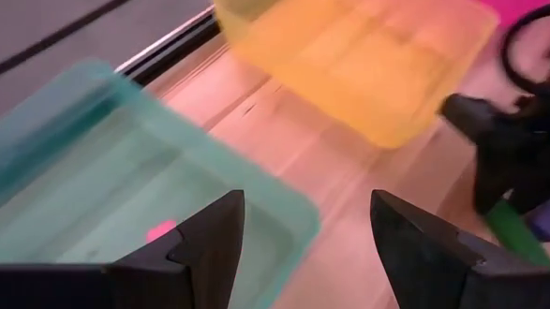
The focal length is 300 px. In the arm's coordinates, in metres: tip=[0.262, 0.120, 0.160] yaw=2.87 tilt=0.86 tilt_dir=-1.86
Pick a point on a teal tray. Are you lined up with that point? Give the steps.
Teal tray: pixel (122, 169)
Spot straight below the gripper: (291, 273)
Error right in the image ≈ -0.166 m
Error up in the image ≈ 0.094 m
Image right, in the arm's axes = (cos(yaw), sin(yaw)) = (cos(2.87), sin(2.87)) = (-0.963, 0.268)
Image up, in the arm's axes = (-sin(yaw), cos(yaw)) = (-0.268, -0.963)
Move = error right × image right + error up × image up = -0.166 × (-0.963, 0.268) + 0.094 × (-0.268, -0.963) = (0.135, -0.135) m
Goal = tip + move = (0.262, 0.120) + (0.135, -0.135) = (0.397, -0.015) m
Length of the move = √(0.135² + (-0.135)²) = 0.191 m
Lined up (within 0.02 m)? 0.191 ≥ 0.02, so no
